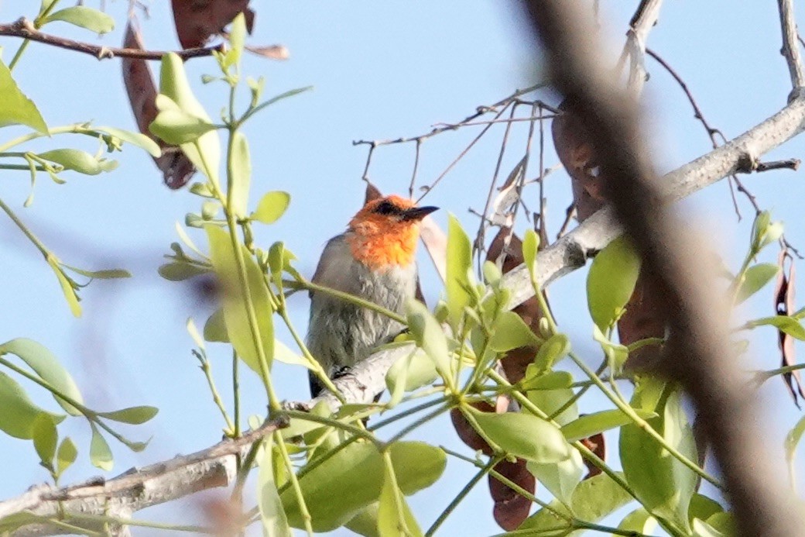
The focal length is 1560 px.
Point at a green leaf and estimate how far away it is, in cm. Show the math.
Position in the image: (361, 481)
Edges: (285, 509), (441, 451)
Apparent size = √((441 − 285)² + (509 − 451)²) = 166 px
Actual size ≈ 6.0 cm
Distance = focal length × actual size / apparent size = 1560 × 6.0 / 166 = 56.4 cm
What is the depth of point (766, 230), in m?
0.561
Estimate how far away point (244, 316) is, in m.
0.554
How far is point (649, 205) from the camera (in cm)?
42.3
